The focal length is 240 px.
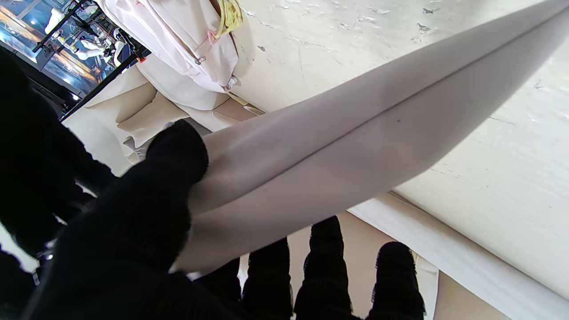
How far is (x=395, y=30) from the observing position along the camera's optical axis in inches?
7.71

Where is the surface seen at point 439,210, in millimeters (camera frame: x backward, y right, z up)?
(-379, 263, -72)

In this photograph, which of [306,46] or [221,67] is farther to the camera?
[221,67]

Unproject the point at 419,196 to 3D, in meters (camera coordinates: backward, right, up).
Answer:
(-0.392, 0.238, -0.052)

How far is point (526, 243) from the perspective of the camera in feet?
0.938

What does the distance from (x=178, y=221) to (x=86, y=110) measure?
0.978m

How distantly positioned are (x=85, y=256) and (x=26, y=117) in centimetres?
15.3

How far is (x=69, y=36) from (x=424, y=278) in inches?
163.62

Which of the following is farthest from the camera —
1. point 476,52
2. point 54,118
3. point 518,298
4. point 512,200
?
point 518,298

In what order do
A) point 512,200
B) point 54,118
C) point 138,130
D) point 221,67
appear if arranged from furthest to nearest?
point 138,130 → point 221,67 → point 512,200 → point 54,118

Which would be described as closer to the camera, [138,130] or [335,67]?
[335,67]

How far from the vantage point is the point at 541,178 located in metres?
0.203

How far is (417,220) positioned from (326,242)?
34.9cm

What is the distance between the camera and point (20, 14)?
2.915m

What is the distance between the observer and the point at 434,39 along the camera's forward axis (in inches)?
7.00

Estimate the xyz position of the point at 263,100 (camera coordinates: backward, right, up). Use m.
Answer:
(-0.598, -0.023, 0.158)

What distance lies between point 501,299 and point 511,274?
0.041 m

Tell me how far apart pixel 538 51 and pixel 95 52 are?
4.112 m

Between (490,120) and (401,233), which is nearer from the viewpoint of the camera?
(490,120)

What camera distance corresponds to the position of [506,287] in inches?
13.17

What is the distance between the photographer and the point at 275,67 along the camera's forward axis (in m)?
0.413

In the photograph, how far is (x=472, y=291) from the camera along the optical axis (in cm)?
34.0

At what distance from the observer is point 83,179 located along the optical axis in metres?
0.171
